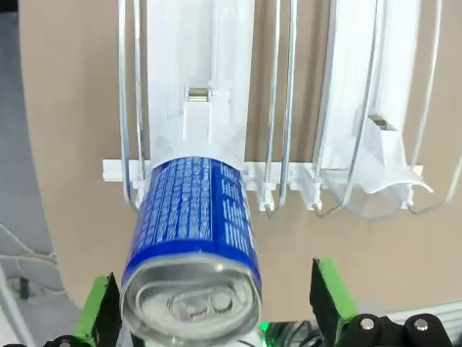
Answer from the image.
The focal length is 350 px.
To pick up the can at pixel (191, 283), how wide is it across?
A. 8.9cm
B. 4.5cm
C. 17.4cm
B. 4.5cm
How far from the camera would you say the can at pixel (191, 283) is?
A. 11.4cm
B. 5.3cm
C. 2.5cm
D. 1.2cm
A. 11.4cm
